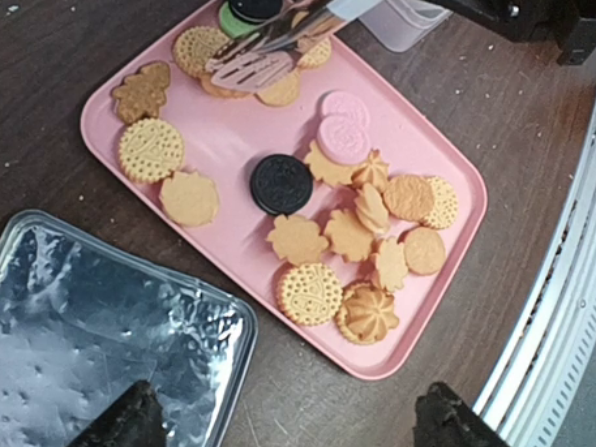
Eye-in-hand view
- Suppose a grasp at the current spot misses the brown cookie at (408, 196). Seen from the camera, which side of the empty grasp is the brown cookie at (408, 196) on, left or right?
- Right.
- Which way would a fan aimed from the tan cookie at (150, 150) at the brown cookie at (408, 196) push the air, left or right as seen by the camera?
- Right.
